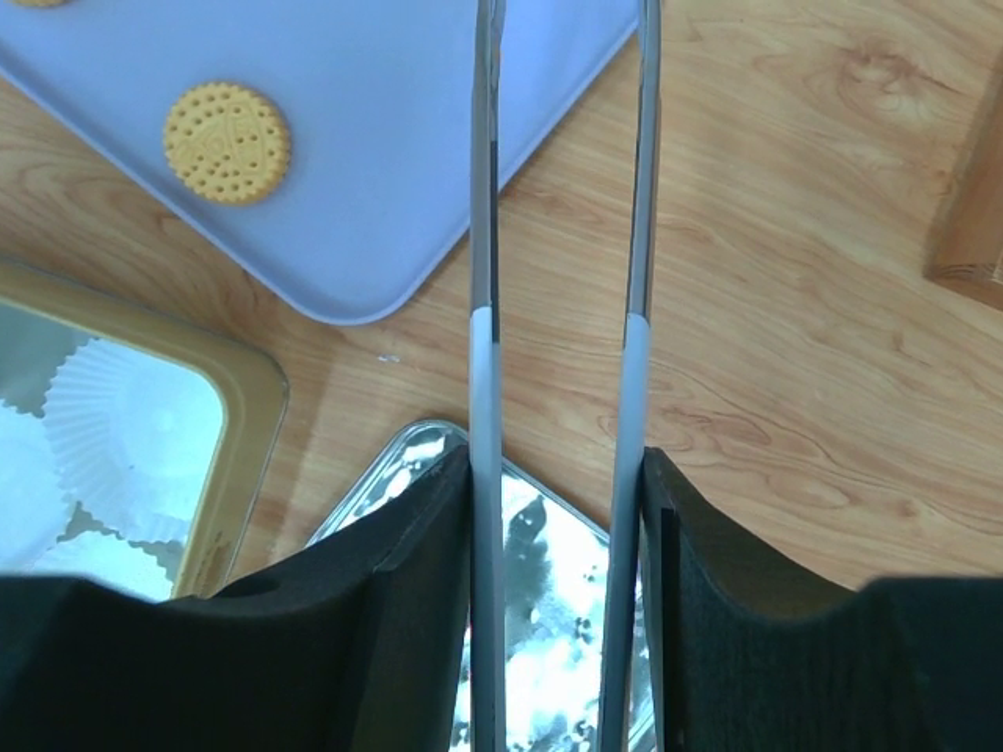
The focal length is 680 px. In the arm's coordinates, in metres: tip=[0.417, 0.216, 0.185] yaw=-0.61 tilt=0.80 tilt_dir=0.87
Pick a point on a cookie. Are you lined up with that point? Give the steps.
Cookie: pixel (224, 129)
Spot straight below the gripper: (541, 391)
Offset right in the image ≈ -0.128 m
Offset up in the image ≈ 0.108 m
Image right, in the arm's axes = (cos(yaw), sin(yaw)) = (cos(-0.61), sin(-0.61)) = (0.820, -0.573)
Image up, in the arm's axes = (-sin(yaw), cos(yaw)) = (0.573, 0.820)
Move = offset right × image right + offset up × image up = -0.128 × (0.820, -0.573) + 0.108 × (0.573, 0.820) = (-0.043, 0.162) m
New position = tip + move = (0.417, 0.216) + (-0.043, 0.162) = (0.374, 0.378) m
Distance to move = √((-0.043)² + 0.162²) = 0.168 m
Lined up (within 0.02 m)? 0.168 ≥ 0.02, so no
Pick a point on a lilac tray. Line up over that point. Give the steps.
Lilac tray: pixel (359, 63)
Spot straight below the gripper: (541, 391)
Offset right in the image ≈ -0.076 m
Offset up in the image ≈ 0.138 m
Image right, in the arm's axes = (cos(yaw), sin(yaw)) = (cos(-0.61), sin(-0.61)) = (0.820, -0.573)
Image up, in the arm's axes = (-sin(yaw), cos(yaw)) = (0.573, 0.820)
Move = offset right × image right + offset up × image up = -0.076 × (0.820, -0.573) + 0.138 × (0.573, 0.820) = (0.017, 0.157) m
New position = tip + move = (0.417, 0.216) + (0.017, 0.157) = (0.434, 0.373) m
Distance to move = √(0.017² + 0.157²) = 0.158 m
Lined up before moving (within 0.02 m)? 0.158 ≥ 0.02, so no
